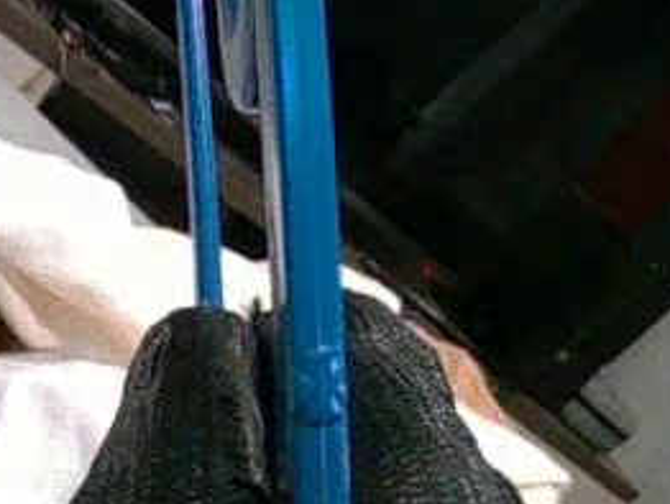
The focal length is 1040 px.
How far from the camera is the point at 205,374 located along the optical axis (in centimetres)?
7.7

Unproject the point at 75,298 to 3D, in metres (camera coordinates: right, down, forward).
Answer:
(-0.058, 0.011, 0.225)

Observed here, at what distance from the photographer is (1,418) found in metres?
0.206

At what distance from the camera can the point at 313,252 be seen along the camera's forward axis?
67mm

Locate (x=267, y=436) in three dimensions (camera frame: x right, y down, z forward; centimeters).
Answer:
(-0.5, 1.3, 7.4)

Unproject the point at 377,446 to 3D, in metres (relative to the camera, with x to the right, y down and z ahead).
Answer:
(0.003, 0.013, 0.071)

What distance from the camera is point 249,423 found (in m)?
0.073

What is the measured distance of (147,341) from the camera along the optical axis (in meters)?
0.087

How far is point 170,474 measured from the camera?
6.7cm

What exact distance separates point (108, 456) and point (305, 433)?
0.055ft

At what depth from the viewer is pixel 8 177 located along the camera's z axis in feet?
0.701

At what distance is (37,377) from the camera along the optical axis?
0.708 feet

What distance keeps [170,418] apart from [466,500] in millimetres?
21

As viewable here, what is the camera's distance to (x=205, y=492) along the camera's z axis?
0.065m
